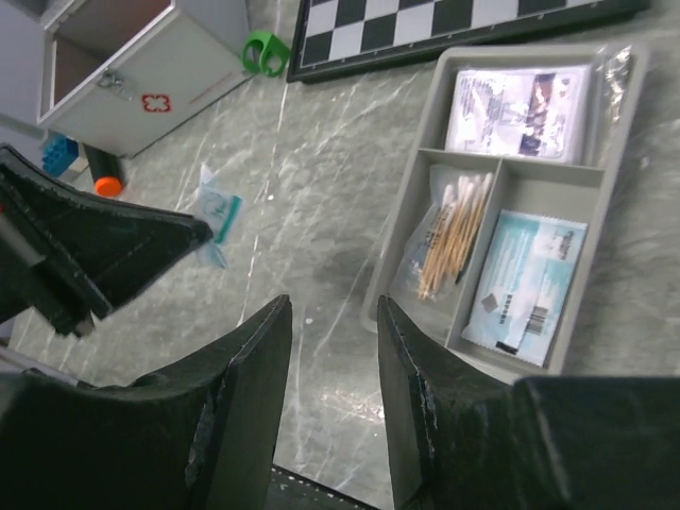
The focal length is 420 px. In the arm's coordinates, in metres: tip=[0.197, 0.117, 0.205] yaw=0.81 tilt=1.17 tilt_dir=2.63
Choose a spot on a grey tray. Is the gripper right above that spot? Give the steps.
Grey tray: pixel (567, 191)
Where the gripper would land: (476, 328)
Offset right in the picture ≈ 0.072 m
Offset up in the picture ≈ 0.096 m
Picture right, in the arm's axes = (cos(yaw), sin(yaw)) = (cos(0.81), sin(0.81)) = (0.689, 0.724)
Picture up, in the arm's axes = (-sin(yaw), cos(yaw)) = (-0.724, 0.689)
Move = offset right × picture right + offset up × picture up = 0.072 × (0.689, 0.724) + 0.096 × (-0.724, 0.689) = (-0.020, 0.118) m
New position = tip + move = (0.197, 0.117) + (-0.020, 0.118) = (0.177, 0.235) m
Distance to move = √((-0.020)² + 0.118²) = 0.120 m
Lined up (within 0.02 m)? 0.120 ≥ 0.02, so no
